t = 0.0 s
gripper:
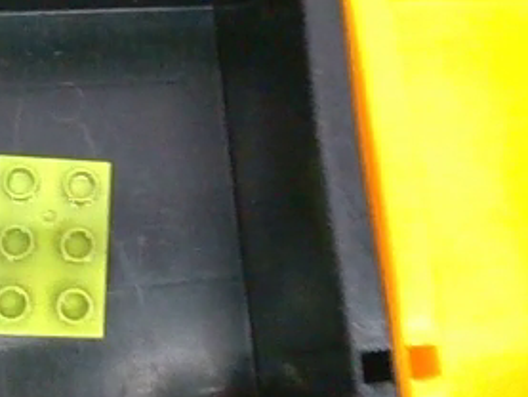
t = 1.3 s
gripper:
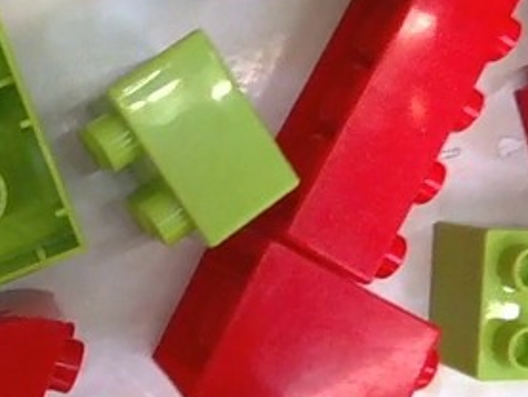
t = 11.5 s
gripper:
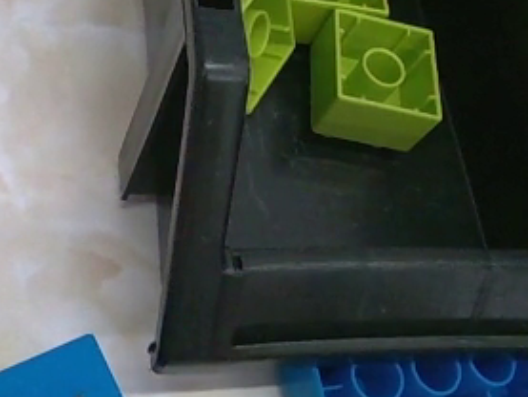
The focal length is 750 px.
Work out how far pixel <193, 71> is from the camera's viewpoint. 131 millimeters
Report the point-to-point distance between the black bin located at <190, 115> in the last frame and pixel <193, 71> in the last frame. 8 millimeters
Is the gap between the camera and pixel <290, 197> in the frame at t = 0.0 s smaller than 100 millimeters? No
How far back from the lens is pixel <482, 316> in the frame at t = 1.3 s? 159 millimeters
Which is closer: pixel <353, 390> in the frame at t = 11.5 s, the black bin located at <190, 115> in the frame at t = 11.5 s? The black bin located at <190, 115> in the frame at t = 11.5 s
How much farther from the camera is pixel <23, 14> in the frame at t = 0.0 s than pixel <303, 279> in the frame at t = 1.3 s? 93 millimeters
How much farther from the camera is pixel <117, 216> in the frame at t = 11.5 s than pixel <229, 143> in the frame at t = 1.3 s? 71 millimeters
